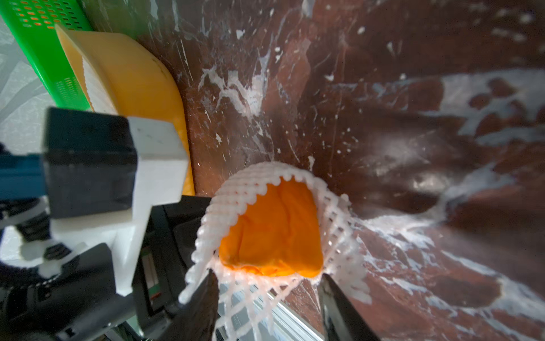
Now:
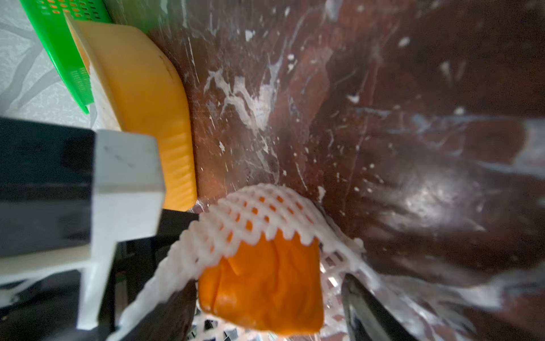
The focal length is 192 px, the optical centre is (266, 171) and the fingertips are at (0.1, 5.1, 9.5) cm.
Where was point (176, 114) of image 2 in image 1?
[172, 112]
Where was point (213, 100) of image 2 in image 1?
[208, 96]
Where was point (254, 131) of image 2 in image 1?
[249, 118]
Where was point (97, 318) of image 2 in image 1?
[131, 284]
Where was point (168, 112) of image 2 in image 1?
[165, 111]
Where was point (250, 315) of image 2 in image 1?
[269, 254]
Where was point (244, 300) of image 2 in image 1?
[264, 243]
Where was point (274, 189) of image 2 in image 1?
[272, 165]
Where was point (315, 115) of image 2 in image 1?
[301, 95]
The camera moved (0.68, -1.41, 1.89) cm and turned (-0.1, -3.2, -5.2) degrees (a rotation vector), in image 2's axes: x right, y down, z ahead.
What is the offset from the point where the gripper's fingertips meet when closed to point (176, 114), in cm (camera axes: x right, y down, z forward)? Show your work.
Match in image 1: (172, 112)
Lens distortion: small
Corrected for the turn = (172, 112) rotated by (0.1, 3.2, 5.2) degrees = (190, 105)
Shift in x = 190 - 176 = 14 px
Pixels from centre = 190 - 266 = -76 px
Depth = (focal length · move right - pixels from centre · move ahead) / shift = (192 · 0.68 - (-76) · 1.89) / 14 = (130.56 - (-143.64)) / 14 = 274.2 / 14 = 19.6 cm
Right of the camera ≈ -9.2 cm
Down from the camera ≈ -5.4 cm
From the fingertips = (right, down, depth) - fingertips = (-9.2, -5.4, 19.6) - (0.1, 5.1, 9.5) = (-9.3, -10.5, 10.1) cm
If I closed now, would that point be between the fingertips? no
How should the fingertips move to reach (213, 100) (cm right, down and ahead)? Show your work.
Match in image 1: (208, 96)
Lens distortion: small
Corrected for the turn = (208, 96) rotated by (0.1, 3.2, 5.2) degrees = (226, 92)
Shift in x = 226 - 213 = 13 px
Pixels from centre = 226 - 266 = -40 px
Depth = (focal length · move right - pixels from centre · move ahead) / shift = (192 · 0.68 - (-40) · 1.89) / 13 = (130.56 - (-75.6)) / 13 = 206.16 / 13 = 15.9 cm
Right of the camera ≈ -4.4 cm
Down from the camera ≈ -5.5 cm
From the fingertips = (right, down, depth) - fingertips = (-4.4, -5.5, 15.9) - (0.1, 5.1, 9.5) = (-4.5, -10.6, 6.4) cm
If I closed now, would that point be between the fingertips? no
